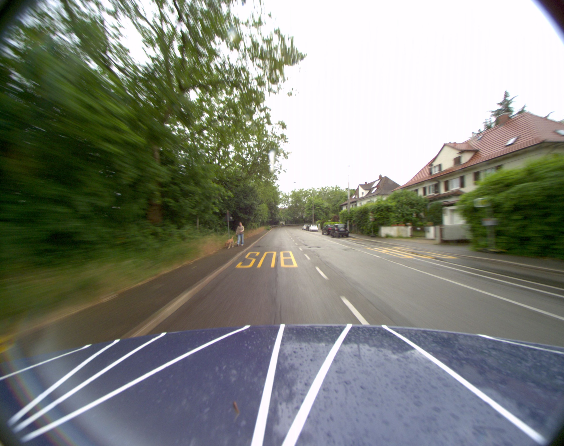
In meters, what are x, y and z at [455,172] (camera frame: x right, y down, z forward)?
(19.36, -5.88, 22.20)

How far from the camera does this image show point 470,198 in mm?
9971

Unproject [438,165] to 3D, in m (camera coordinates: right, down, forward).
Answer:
(20.45, -7.80, 26.01)

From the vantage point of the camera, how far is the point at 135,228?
334 inches

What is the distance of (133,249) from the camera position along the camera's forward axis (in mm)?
7145

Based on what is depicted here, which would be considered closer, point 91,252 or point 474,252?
point 91,252

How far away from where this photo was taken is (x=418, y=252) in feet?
36.2

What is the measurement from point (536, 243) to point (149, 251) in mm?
14617

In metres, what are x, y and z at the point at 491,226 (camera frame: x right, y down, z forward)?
(9.22, 0.04, 8.78)

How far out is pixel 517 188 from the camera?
831 centimetres

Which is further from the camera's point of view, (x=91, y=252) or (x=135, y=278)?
(x=91, y=252)

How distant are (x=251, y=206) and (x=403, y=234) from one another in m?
15.5

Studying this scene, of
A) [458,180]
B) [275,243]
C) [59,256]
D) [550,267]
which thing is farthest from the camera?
[458,180]

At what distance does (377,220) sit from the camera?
20.4 meters

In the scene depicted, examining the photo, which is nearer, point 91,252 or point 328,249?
point 91,252

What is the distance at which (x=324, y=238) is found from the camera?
70.4 feet

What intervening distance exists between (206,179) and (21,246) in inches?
306

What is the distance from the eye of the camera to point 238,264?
27.6ft

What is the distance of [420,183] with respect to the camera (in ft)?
92.3

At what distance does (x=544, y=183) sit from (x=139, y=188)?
45.6 ft

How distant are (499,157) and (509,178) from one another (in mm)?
13690

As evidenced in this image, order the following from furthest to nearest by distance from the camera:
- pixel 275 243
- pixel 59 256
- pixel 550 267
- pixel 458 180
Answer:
pixel 458 180
pixel 275 243
pixel 550 267
pixel 59 256

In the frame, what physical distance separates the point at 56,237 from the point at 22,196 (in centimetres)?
117
